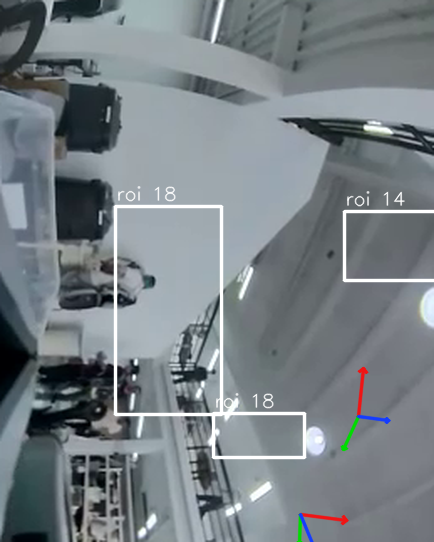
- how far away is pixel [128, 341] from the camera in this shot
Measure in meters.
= 4.08
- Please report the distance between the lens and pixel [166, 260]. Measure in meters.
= 3.57
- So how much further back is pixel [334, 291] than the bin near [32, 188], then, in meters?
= 5.61
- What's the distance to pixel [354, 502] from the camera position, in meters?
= 3.84
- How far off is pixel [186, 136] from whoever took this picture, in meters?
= 2.90
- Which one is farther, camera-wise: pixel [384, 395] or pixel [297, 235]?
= pixel [297, 235]
